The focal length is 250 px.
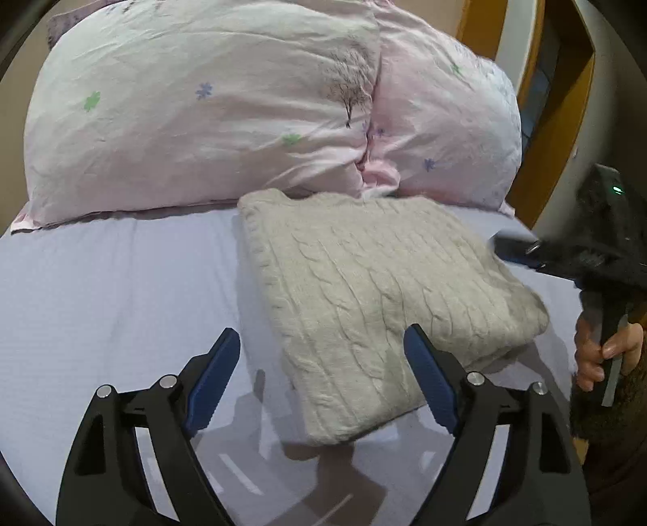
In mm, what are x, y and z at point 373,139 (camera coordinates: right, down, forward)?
(86, -216, 381)

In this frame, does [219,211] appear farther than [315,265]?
Yes

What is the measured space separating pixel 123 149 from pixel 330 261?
0.26 meters

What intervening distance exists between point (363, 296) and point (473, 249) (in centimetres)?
15.1

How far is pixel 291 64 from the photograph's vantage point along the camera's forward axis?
0.779ft

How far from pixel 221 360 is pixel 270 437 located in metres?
0.07

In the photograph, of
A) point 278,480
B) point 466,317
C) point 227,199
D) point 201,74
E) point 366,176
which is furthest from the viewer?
point 366,176

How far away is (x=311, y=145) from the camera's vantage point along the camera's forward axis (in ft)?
1.01

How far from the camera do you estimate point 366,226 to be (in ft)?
0.75

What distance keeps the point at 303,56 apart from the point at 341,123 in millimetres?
117

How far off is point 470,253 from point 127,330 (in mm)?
312

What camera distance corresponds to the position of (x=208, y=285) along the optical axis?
195mm

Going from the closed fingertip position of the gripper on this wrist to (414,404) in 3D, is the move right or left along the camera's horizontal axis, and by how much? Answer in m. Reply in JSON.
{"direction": "right", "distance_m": 0.058}

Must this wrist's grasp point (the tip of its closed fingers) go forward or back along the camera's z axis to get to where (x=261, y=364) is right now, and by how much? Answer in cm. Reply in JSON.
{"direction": "forward", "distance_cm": 2.8}

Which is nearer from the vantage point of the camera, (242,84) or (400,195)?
(242,84)

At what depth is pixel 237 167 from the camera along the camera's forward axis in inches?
10.71

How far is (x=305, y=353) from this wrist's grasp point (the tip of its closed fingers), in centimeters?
1.5

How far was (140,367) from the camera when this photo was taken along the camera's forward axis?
128mm

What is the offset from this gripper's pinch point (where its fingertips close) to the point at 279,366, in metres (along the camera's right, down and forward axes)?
(-0.029, 0.033, 0.030)

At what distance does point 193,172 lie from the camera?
0.818ft

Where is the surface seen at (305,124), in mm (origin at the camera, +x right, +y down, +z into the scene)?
(-23, -189, 295)

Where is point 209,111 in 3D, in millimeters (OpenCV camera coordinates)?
(-127, -175, 221)

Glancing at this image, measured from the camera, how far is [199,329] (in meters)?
0.17

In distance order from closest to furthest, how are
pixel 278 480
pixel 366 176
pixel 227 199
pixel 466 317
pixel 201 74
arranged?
pixel 278 480 < pixel 466 317 < pixel 201 74 < pixel 227 199 < pixel 366 176

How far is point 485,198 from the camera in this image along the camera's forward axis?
48.0 cm

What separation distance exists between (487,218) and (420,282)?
0.47 meters
